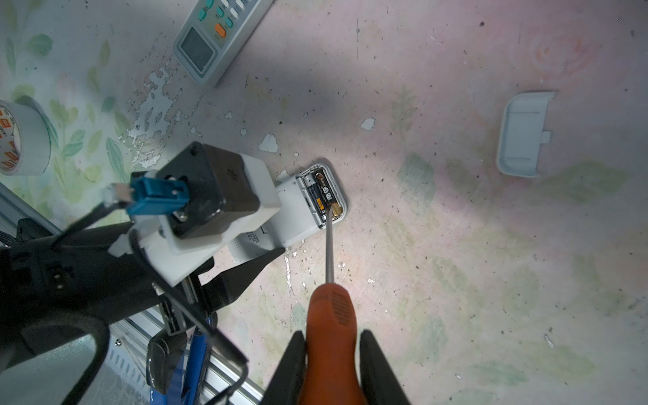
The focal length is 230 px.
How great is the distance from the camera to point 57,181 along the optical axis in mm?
323

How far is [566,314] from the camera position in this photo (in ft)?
0.606

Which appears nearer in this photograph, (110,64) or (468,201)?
(468,201)

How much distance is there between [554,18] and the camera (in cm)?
16.4

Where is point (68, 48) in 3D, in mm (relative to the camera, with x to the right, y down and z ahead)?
(-327, -192, 287)

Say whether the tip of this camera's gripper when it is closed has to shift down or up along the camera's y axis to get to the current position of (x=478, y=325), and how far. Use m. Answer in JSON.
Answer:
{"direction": "down", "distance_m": 0.043}

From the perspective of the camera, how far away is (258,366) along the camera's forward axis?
0.272 m

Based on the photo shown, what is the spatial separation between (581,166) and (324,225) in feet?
0.667

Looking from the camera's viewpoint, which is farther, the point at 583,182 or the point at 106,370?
the point at 106,370

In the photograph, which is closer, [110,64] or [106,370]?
[110,64]

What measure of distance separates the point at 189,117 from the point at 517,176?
317 millimetres

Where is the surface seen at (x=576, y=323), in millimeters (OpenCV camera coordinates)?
(200, 83, 184)

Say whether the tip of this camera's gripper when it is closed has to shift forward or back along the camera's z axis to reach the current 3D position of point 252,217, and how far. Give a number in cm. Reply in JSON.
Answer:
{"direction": "forward", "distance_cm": 2.4}

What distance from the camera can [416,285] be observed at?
0.697 ft

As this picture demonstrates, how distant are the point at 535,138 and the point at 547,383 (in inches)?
7.61

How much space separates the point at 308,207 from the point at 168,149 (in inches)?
7.39

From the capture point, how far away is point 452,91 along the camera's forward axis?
7.31 inches

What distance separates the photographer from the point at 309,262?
23.8 centimetres

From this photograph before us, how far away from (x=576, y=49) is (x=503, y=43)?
4.7cm

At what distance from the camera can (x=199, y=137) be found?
253 millimetres

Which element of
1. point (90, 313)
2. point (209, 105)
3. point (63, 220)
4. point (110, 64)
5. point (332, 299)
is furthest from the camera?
point (63, 220)

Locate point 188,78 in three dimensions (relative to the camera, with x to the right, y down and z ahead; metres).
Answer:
(-0.153, -0.135, 0.247)

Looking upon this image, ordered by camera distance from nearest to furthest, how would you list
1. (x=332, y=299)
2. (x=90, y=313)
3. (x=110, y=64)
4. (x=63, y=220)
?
(x=332, y=299)
(x=90, y=313)
(x=110, y=64)
(x=63, y=220)

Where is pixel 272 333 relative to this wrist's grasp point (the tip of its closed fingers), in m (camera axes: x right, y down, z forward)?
(-0.065, 0.079, 0.166)

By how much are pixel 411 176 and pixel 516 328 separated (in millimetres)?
151

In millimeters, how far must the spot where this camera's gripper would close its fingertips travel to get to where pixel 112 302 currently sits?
126

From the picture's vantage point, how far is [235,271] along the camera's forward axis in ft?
0.549
